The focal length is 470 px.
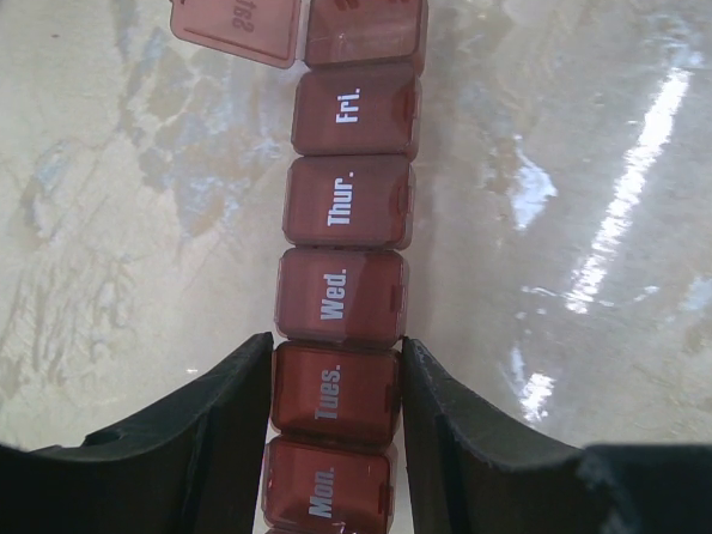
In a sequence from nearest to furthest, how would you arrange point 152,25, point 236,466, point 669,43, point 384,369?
point 236,466
point 384,369
point 669,43
point 152,25

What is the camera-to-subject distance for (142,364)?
210 millimetres

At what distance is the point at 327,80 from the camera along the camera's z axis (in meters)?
0.145

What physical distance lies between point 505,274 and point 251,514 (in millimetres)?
118

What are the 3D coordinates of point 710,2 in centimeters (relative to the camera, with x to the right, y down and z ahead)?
(12.1, -9.0, 15.7)

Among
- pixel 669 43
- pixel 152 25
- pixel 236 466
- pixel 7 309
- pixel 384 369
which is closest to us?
pixel 236 466

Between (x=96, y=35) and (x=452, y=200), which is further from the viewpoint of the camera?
(x=96, y=35)

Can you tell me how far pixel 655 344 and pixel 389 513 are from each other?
11.2 cm

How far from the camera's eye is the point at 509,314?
0.175m

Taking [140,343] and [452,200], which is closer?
[452,200]

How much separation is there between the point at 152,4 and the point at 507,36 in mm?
150

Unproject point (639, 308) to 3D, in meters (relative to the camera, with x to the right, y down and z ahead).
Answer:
(0.102, 0.015, 0.165)

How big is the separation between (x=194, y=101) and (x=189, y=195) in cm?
4.0

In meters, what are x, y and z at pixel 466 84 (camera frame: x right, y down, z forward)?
(0.042, -0.069, 0.175)

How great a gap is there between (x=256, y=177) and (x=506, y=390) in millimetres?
131

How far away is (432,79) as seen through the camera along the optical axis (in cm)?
17.8

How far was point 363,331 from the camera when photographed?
0.133 m

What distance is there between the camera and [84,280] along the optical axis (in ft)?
0.706

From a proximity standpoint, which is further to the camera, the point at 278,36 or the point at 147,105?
the point at 147,105

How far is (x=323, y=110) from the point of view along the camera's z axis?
14.4 cm

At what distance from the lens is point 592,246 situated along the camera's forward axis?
16.8 centimetres

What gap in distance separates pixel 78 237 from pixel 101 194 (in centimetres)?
2.3

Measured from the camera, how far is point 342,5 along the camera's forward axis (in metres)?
0.147
